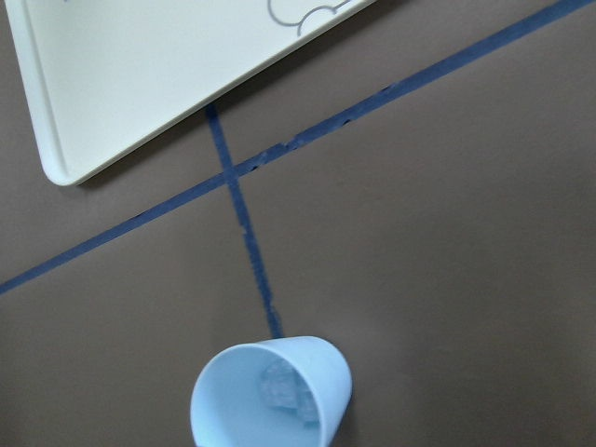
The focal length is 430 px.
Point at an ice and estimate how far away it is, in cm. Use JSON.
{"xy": [284, 388], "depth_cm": 28.0}
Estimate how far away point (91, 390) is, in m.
0.373
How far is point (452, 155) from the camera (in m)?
0.268
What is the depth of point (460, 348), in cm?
26.0
